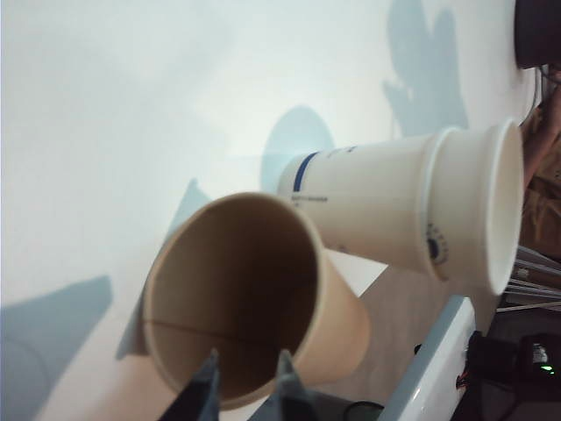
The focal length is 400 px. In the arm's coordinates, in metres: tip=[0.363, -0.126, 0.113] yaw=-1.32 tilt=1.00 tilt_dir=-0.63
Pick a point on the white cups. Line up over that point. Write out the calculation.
White cups: at (413, 206)
Spot straight below the gripper: (93, 320)
Gap right in the image ≈ 0.091 m
Gap up in the image ≈ 0.046 m
Image right, in the arm's axes = (cos(yaw), sin(yaw)) = (cos(-1.32), sin(-1.32)) = (0.248, -0.969)
Image up, in the arm's axes = (-sin(yaw), cos(yaw)) = (0.969, 0.248)
Move = gap right × image right + gap up × image up = 0.091 × (0.248, -0.969) + 0.046 × (0.969, 0.248) = (0.067, -0.077) m
New position = tip + move = (0.363, -0.126) + (0.067, -0.077) = (0.430, -0.203) m
Length of the move = √(0.067² + (-0.077)²) = 0.102 m
Lined up already (within 0.02 m)? 0.102 ≥ 0.02, so no
